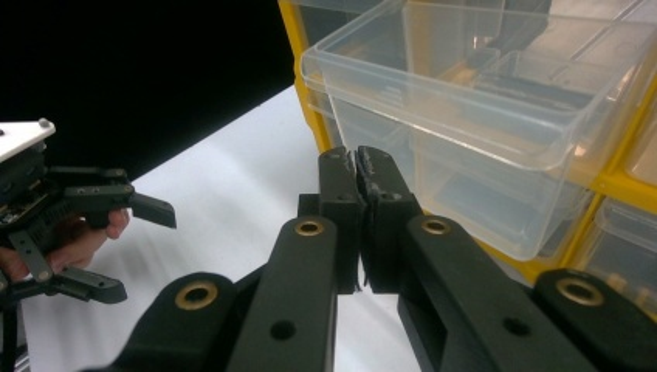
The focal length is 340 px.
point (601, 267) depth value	20.9 centimeters
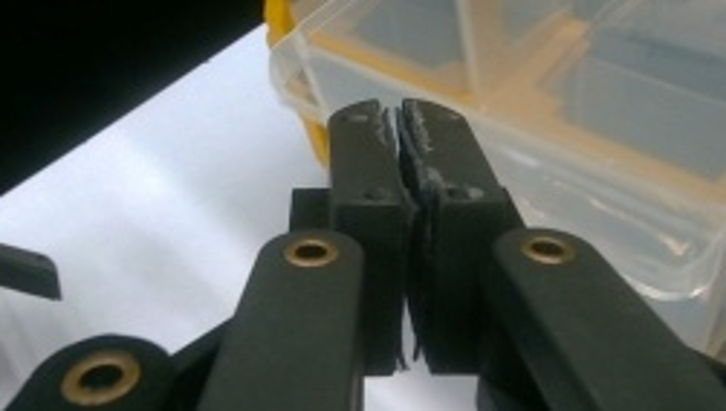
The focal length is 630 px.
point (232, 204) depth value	42.3 centimeters
